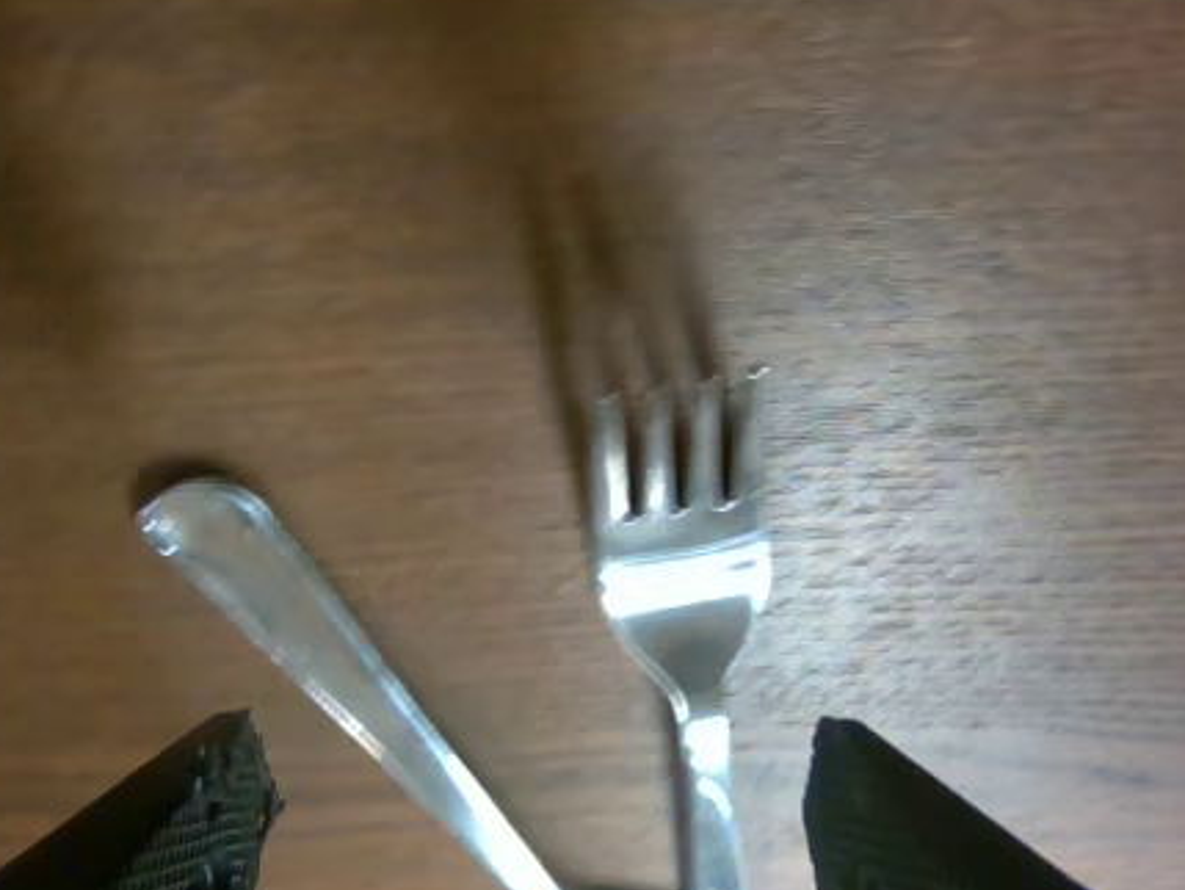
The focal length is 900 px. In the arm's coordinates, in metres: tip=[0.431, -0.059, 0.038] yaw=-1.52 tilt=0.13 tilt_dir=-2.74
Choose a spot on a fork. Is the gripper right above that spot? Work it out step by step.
Fork: at (680, 540)
Where the gripper would land: (515, 502)
Offset right in the picture: about 0.025 m
Offset up in the picture: about -0.005 m
Picture right, in the arm's axes = (cos(yaw), sin(yaw)) = (cos(-1.52), sin(-1.52)) = (0.051, -0.999)
Picture up, in the arm's axes = (-sin(yaw), cos(yaw)) = (0.999, 0.051)
Move = offset right * picture right + offset up * picture up = 0.025 * (0.051, -0.999) + (-0.005) * (0.999, 0.051) = (-0.004, -0.025) m
Goal = tip + move = (0.431, -0.059) + (-0.004, -0.025) = (0.427, -0.084) m
Length of the move = sqrt((-0.004)^2 + (-0.025)^2) = 0.025 m
Lined up (within 0.02 m)? 0.025 >= 0.02, so no
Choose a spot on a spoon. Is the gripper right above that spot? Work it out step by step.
Spoon: at (208, 521)
Where the gripper would land: (515, 502)
Offset right in the picture: about -0.046 m
Offset up in the picture: about -0.002 m
Picture right, in the arm's axes = (cos(yaw), sin(yaw)) = (cos(-1.52), sin(-1.52)) = (0.051, -0.999)
Picture up, in the arm's axes = (-sin(yaw), cos(yaw)) = (0.999, 0.051)
Move = offset right * picture right + offset up * picture up = -0.046 * (0.051, -0.999) + (-0.002) * (0.999, 0.051) = (-0.004, 0.046) m
Goal = tip + move = (0.431, -0.059) + (-0.004, 0.046) = (0.427, -0.013) m
Length of the move = sqrt((-0.004)^2 + 0.046^2) = 0.046 m
Lined up (within 0.02 m)? 0.046 >= 0.02, so no
